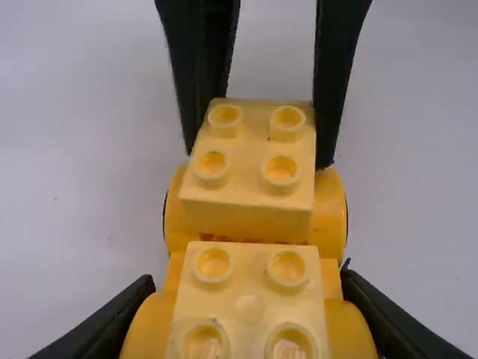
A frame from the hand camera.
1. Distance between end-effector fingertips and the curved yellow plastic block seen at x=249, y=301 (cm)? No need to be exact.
~3 cm.
